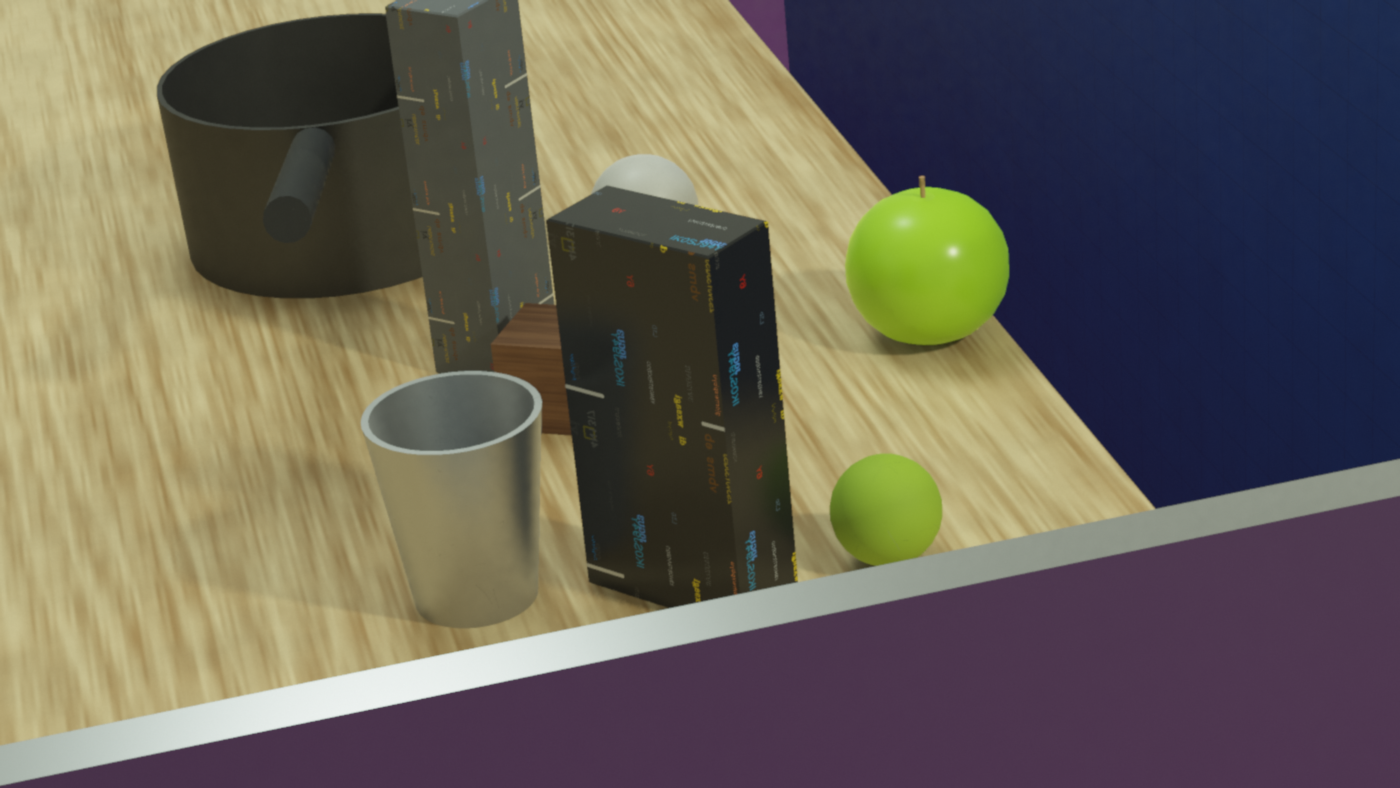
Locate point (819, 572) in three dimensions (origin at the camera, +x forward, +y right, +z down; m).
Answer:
(1.275, 0.050, 0.075)

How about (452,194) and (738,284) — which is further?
(452,194)

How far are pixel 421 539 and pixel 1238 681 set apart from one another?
442 mm

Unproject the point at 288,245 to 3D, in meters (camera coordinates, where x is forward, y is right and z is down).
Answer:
(1.558, -0.211, -0.076)

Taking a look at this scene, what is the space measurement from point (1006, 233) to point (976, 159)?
0.08m

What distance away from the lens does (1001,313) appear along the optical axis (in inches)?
101.82

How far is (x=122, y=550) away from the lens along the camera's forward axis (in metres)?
1.34

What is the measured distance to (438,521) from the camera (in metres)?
1.23

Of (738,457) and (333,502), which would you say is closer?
(738,457)

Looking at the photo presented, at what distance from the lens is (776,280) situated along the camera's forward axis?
1.54 m

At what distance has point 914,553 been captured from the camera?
1.26 metres

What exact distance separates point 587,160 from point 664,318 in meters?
0.53

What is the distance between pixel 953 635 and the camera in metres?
0.86

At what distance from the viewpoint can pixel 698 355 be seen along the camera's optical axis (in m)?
1.19

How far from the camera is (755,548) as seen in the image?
48.42 inches

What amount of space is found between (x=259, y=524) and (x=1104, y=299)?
1.09 m
